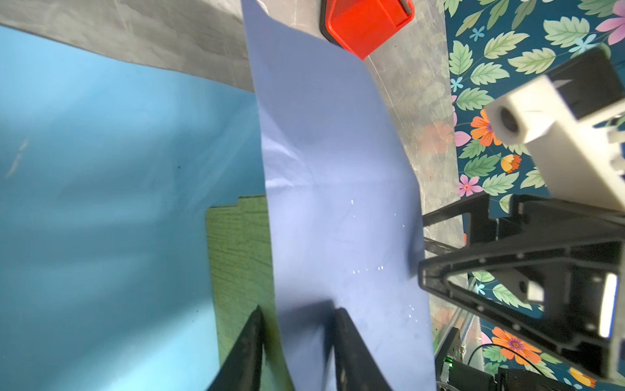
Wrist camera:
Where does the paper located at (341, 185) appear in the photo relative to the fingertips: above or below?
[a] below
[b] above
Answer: b
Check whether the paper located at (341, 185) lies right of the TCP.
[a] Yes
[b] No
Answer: a
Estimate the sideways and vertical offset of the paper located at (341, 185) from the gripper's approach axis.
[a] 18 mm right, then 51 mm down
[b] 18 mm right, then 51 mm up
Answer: b
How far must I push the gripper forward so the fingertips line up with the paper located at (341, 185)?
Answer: 22 mm
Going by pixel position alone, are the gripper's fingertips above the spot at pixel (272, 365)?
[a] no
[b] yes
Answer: b
